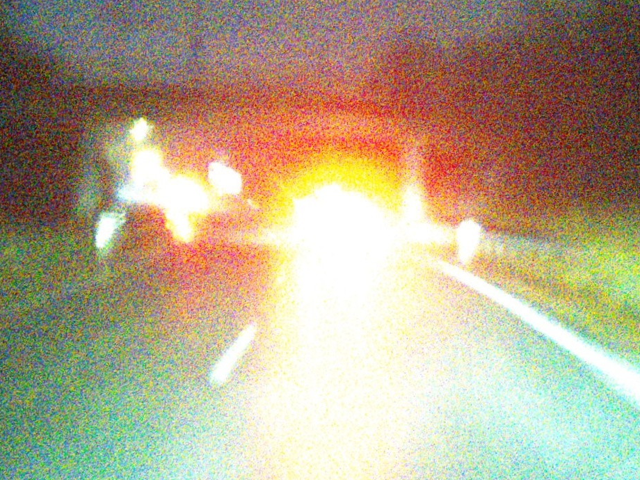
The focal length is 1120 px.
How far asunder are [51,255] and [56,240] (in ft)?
16.0

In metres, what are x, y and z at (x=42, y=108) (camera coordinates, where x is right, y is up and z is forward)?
(-11.10, 5.02, 45.77)

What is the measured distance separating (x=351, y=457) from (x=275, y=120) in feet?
148

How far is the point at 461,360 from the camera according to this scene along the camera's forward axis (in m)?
11.5

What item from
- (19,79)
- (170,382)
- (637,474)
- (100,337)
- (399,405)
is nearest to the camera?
(637,474)

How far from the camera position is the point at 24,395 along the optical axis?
30.6 ft

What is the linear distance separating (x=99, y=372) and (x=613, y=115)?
26.9 m

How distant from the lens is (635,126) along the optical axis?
32.9 meters

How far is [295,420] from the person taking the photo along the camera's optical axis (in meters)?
8.23

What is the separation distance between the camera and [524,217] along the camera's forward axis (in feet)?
152

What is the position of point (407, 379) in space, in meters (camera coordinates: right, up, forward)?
(0.77, -1.18, 9.94)

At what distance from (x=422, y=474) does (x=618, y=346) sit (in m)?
6.28

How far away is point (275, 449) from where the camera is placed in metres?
7.12

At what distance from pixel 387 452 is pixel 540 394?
2.50m

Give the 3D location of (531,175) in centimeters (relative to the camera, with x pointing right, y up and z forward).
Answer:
(894, 258, 4694)

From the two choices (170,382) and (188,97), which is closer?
(170,382)

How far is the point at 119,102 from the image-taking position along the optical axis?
153 feet

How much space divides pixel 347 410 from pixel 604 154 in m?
27.5

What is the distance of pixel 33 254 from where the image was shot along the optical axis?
28.9 metres

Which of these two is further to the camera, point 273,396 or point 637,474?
point 273,396

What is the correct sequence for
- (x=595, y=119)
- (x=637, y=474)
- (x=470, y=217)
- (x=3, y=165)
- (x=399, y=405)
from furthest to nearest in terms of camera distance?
(x=3, y=165)
(x=595, y=119)
(x=470, y=217)
(x=399, y=405)
(x=637, y=474)

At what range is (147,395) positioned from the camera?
364 inches

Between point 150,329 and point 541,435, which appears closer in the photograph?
point 541,435
